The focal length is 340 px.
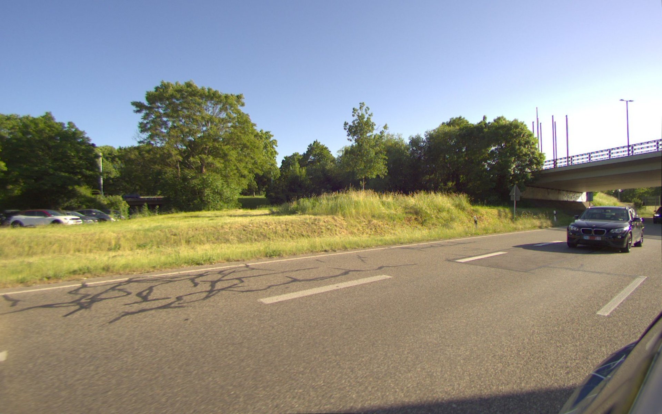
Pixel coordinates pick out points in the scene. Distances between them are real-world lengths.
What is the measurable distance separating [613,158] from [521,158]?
8.98 metres

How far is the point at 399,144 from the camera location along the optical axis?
162 feet

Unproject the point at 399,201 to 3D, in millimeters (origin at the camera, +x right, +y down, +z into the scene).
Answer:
(5922, -132, 27875)

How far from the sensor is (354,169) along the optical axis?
25.7 meters

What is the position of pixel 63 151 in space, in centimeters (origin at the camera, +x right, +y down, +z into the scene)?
(-2971, -558, 3860)

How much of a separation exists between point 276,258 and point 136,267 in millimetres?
3422

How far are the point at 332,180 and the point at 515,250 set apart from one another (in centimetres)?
5535

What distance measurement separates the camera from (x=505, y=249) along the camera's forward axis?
11427mm

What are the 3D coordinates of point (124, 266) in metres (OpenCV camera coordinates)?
(-4.57, 1.38, 7.76)

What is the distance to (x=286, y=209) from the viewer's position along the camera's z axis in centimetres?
2423

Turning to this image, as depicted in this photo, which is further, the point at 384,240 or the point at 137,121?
the point at 137,121

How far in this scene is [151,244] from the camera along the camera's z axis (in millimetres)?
11840

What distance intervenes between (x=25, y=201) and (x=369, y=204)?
44.5 m

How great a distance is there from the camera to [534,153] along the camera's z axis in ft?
140

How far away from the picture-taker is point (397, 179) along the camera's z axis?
4915 centimetres

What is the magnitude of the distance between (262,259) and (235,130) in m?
31.5

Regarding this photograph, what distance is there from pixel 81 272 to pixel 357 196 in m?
16.1

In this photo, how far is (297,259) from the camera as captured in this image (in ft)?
31.1

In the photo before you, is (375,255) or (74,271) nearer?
(74,271)

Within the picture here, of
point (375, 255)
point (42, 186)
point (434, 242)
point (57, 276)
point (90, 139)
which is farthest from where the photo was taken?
point (90, 139)

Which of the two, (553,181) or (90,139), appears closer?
(90,139)

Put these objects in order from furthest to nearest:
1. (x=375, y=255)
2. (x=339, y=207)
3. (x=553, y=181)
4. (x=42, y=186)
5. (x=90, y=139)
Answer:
(x=553, y=181) → (x=90, y=139) → (x=42, y=186) → (x=339, y=207) → (x=375, y=255)

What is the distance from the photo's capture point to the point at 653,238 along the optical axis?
15568mm
